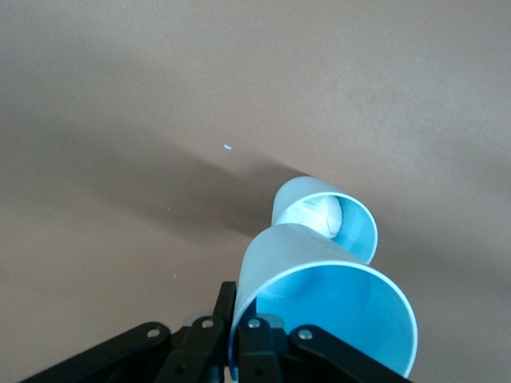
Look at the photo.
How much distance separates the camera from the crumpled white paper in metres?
0.272 m or so.

